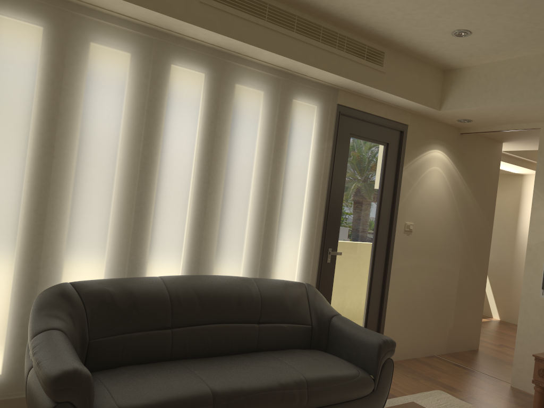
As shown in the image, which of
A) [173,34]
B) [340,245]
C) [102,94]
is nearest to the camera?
[102,94]

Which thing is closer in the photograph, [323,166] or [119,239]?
[119,239]

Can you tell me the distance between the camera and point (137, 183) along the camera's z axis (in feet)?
10.7

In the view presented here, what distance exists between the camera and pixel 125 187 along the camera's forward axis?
321 cm

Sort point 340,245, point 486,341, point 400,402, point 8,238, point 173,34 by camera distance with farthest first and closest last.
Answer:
point 486,341, point 340,245, point 400,402, point 173,34, point 8,238

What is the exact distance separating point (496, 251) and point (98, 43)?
24.4 ft

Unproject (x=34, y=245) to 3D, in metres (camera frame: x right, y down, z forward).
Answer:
(-1.47, 0.25, 2.91)

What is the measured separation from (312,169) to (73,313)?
2267mm

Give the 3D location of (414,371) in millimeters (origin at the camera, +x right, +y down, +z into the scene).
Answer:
(1424, 1673, 4703)

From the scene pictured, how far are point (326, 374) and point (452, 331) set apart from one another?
10.2 ft

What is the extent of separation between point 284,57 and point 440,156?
2.48 m

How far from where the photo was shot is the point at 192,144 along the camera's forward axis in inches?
136

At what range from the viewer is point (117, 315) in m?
2.82

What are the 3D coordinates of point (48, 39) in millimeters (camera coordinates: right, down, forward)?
(-1364, -1007, 2877)

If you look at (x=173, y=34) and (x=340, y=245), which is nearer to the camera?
(x=173, y=34)

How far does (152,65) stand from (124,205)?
988 millimetres

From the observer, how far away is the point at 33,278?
292cm

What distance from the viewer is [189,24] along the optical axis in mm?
3102

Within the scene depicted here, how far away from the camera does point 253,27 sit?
3.37 meters

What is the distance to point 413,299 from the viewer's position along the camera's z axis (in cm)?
508

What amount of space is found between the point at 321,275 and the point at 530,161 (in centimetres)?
462

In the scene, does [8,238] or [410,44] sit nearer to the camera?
[8,238]

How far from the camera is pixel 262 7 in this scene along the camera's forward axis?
3.40 metres
